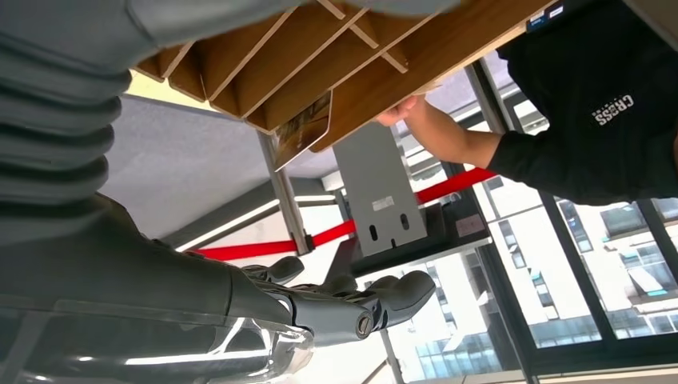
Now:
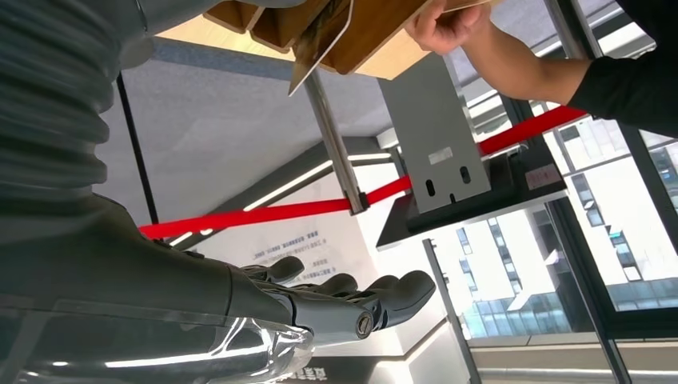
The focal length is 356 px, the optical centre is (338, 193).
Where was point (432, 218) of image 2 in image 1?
[375, 261]
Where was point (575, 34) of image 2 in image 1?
[491, 104]
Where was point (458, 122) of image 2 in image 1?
[398, 173]
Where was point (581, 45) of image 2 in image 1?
[496, 113]
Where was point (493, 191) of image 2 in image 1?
[429, 237]
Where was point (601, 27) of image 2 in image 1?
[512, 98]
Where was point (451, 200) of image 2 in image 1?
[392, 245]
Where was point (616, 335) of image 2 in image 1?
[539, 371]
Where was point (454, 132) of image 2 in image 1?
[395, 182]
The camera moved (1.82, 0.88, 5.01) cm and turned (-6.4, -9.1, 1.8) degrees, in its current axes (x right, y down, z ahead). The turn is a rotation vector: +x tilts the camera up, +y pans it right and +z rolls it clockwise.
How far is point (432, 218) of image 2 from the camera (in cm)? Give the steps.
In image 1: (375, 261)
Lens distortion: small
Corrected for the turn = (375, 261) rotated by (6.4, 9.1, -1.8) degrees = (434, 220)
Parallax in x = 434 - 432 = 2 px, too small to triangulate
Estimated depth: about 95.3 cm
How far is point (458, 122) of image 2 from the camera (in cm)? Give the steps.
In image 1: (398, 173)
Lens distortion: small
Corrected for the turn = (398, 173) rotated by (6.4, 9.1, -1.8) degrees = (458, 128)
Parallax in y = 128 - 122 = 6 px, too small to triangulate
Estimated depth: about 93.8 cm
